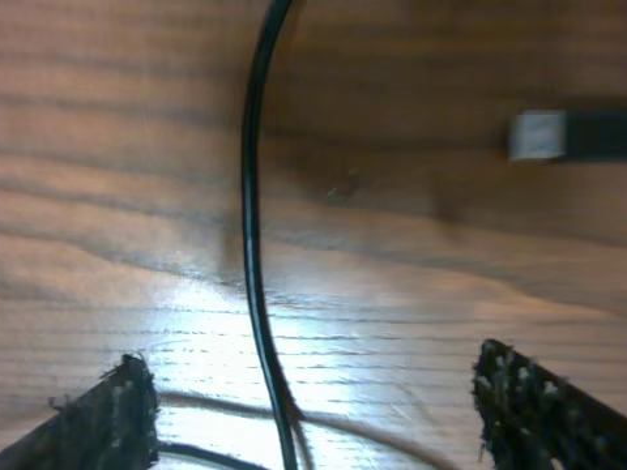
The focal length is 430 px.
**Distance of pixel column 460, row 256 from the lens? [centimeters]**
The camera is separated from pixel column 460, row 256 by 13.2 cm.

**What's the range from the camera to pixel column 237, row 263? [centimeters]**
Measured from the camera, pixel column 237, row 263 is 13.3 cm away.

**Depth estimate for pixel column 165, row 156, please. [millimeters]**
The camera sees pixel column 165, row 156 at a depth of 127 mm.

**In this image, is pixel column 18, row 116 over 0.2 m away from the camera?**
no

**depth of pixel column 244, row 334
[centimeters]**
Pixel column 244, row 334 lies at roughly 13.7 cm from the camera.

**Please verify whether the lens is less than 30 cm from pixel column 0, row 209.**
yes

